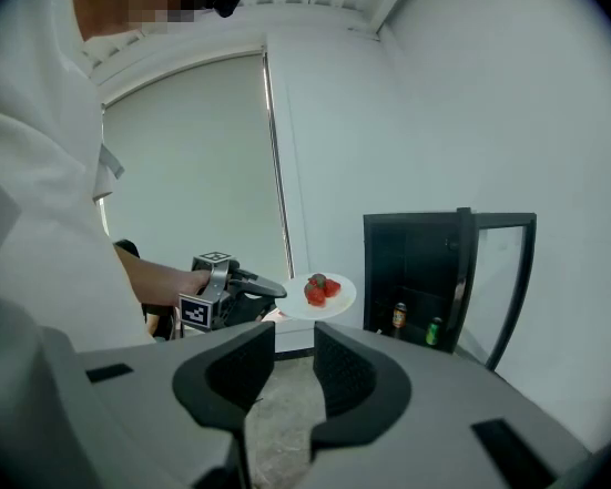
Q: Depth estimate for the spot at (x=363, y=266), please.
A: The spot at (x=363, y=266) sits about 1131 mm away.
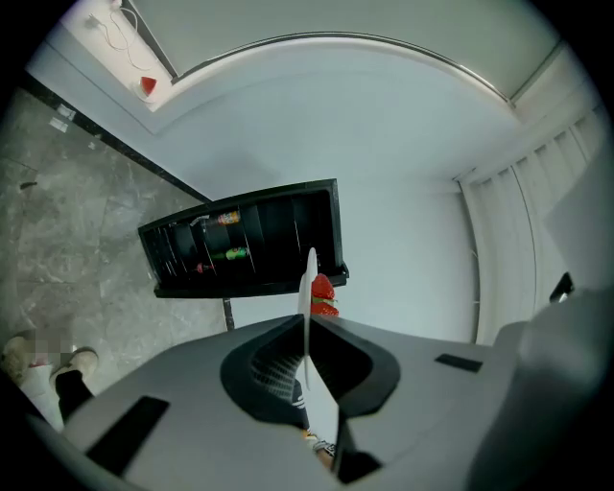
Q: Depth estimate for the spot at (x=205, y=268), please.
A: The spot at (x=205, y=268) sits about 668 mm away.
